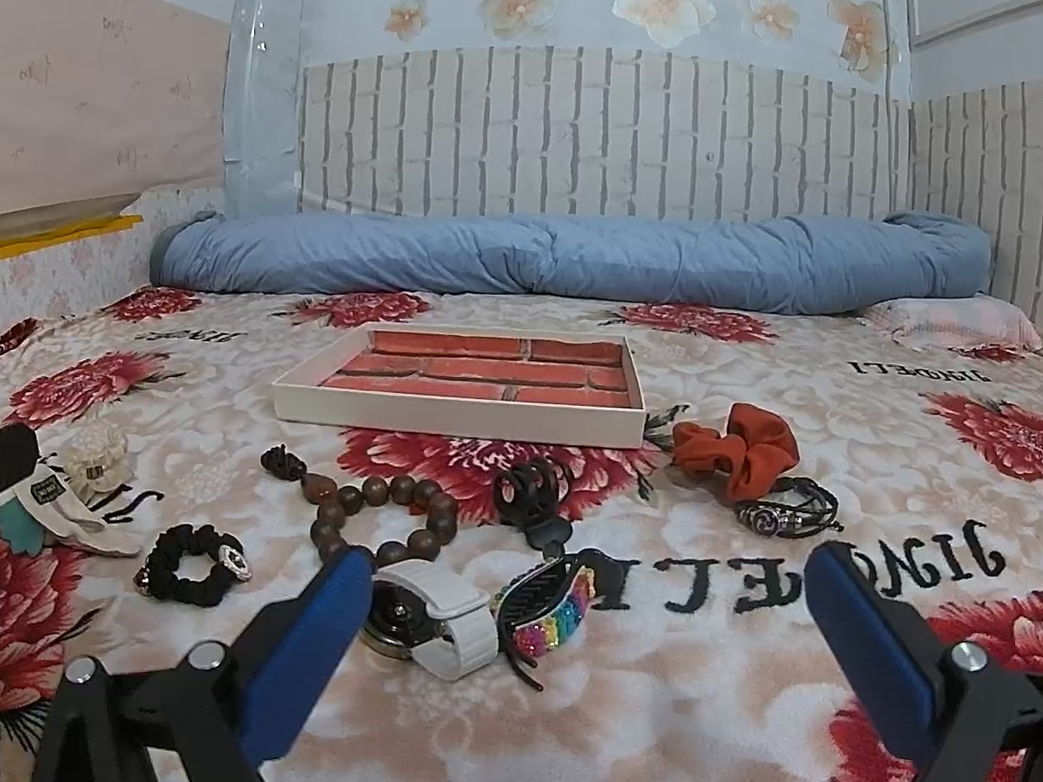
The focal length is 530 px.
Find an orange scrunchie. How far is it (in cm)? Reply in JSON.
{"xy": [756, 448], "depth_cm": 35.3}
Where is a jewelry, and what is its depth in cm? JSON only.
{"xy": [159, 579], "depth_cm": 19.6}
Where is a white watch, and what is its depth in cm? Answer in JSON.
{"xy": [458, 645], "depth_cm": 18.0}
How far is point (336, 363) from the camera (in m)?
0.54
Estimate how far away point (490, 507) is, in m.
0.34
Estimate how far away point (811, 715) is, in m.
0.17
